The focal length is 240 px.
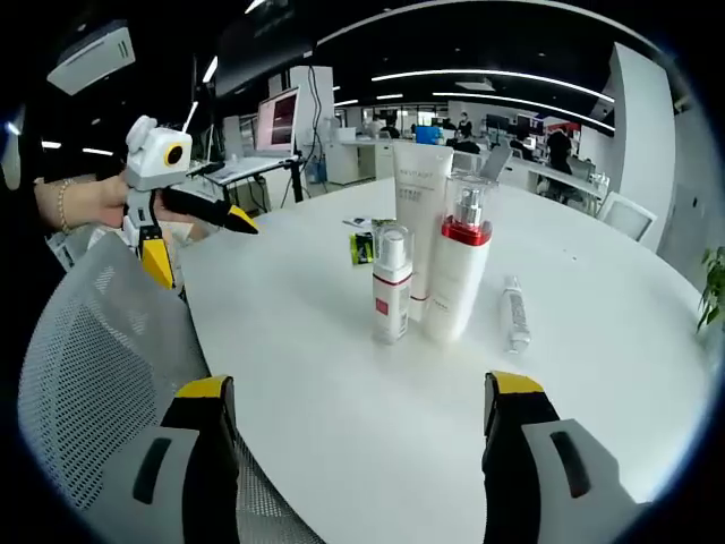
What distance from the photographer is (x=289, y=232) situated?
502mm

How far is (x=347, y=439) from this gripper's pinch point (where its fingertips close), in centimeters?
8.8

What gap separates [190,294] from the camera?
0.332 metres

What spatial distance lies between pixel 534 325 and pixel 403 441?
0.214 meters

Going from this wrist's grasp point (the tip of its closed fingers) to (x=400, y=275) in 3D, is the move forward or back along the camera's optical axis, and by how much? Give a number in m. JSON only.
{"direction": "forward", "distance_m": 0.067}

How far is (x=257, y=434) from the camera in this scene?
0.159 m

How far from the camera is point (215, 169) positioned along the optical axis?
754 millimetres

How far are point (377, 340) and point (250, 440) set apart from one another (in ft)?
0.539

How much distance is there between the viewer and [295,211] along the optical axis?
2.056 feet

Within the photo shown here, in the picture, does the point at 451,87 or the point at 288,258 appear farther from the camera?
the point at 451,87

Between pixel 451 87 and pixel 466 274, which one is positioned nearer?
pixel 466 274

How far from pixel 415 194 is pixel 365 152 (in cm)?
379.2

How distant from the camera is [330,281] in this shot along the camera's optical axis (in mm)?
344

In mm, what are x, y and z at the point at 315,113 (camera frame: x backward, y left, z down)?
(-3616, 793, -2886)

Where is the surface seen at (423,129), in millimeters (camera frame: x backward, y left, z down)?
(-2373, -748, -1671)

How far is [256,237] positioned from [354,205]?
0.271 m

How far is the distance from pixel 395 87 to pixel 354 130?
8.172 feet

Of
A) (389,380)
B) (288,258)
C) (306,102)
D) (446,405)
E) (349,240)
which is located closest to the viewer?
(446,405)

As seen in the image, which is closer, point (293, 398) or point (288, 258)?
point (293, 398)

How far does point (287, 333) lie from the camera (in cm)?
26.2

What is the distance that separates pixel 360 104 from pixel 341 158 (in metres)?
2.531

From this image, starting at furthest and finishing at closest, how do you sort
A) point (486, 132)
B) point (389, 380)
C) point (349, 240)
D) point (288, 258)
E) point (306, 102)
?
point (486, 132), point (306, 102), point (349, 240), point (288, 258), point (389, 380)

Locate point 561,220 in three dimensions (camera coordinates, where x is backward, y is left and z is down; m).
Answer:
(-0.549, -0.646, -0.167)

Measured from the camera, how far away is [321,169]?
3.846 m

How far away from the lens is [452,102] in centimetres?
434.6

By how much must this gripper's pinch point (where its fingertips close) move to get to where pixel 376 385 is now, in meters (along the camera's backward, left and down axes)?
(-0.075, -0.005, 0.049)

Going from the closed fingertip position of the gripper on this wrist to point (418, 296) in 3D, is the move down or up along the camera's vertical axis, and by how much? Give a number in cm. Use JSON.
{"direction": "up", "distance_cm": 3.0}
